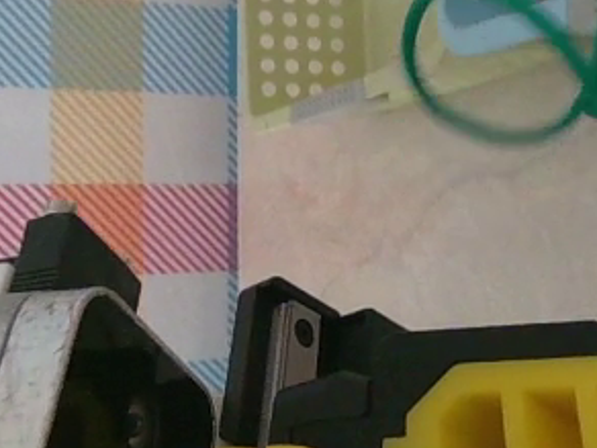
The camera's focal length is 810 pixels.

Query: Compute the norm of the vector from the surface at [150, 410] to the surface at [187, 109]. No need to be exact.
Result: 27 in
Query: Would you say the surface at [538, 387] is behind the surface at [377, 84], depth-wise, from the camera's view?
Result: no
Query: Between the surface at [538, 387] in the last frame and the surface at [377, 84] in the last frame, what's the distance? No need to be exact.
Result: 9 in
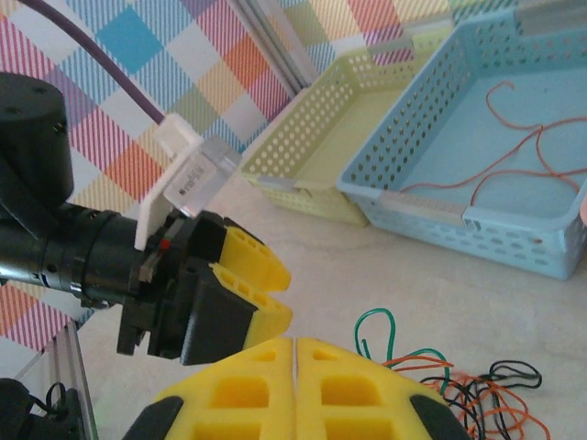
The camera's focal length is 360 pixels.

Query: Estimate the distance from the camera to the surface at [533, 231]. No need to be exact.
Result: 9 in
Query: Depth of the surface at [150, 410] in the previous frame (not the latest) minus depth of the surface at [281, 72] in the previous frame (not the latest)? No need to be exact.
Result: -15 in
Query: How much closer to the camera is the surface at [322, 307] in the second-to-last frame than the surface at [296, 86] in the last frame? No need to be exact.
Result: 28 in
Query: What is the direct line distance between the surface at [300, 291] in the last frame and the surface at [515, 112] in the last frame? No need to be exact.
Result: 13 in
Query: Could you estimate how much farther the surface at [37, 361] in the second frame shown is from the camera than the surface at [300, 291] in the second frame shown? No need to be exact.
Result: 10 in
